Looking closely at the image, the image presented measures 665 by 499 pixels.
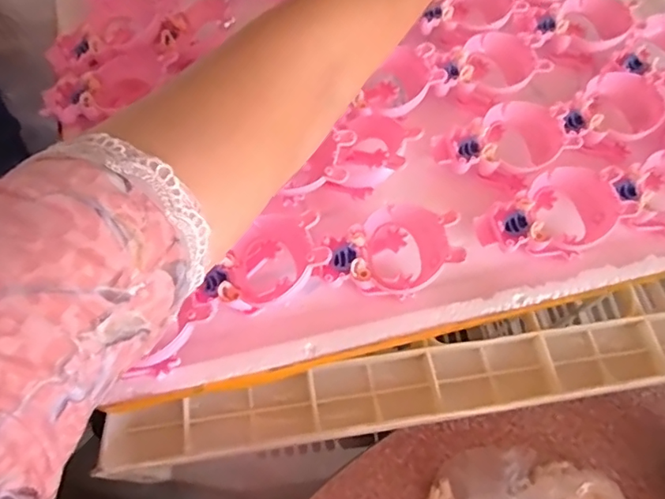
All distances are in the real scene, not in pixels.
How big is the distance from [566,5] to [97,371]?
48.1 cm

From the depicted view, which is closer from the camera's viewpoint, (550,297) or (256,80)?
(256,80)

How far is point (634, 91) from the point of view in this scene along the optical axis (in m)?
0.411

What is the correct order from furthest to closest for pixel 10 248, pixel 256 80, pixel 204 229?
pixel 256 80 > pixel 204 229 > pixel 10 248

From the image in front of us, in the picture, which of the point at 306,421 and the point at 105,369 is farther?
the point at 306,421

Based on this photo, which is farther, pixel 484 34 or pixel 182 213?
pixel 484 34

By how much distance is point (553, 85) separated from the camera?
0.464 m

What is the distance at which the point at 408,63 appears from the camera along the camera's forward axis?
409mm

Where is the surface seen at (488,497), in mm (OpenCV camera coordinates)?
(110, 175, 367)

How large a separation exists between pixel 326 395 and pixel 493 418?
0.165 meters

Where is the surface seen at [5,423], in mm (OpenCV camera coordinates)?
(-87, 46, 139)

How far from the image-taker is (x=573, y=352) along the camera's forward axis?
38.4 centimetres

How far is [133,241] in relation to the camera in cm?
17.5

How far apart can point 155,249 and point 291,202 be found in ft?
0.623

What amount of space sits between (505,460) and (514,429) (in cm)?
4.0

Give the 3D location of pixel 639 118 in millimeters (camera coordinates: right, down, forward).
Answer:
(245, -105, 416)

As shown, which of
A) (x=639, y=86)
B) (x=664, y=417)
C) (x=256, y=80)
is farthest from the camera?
(x=664, y=417)

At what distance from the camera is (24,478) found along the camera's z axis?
14.9 centimetres

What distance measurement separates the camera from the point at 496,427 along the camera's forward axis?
1.423 ft

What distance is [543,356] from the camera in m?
0.373

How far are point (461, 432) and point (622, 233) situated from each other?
201 millimetres

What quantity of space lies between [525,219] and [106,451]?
12.45 inches

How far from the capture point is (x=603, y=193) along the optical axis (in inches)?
14.16
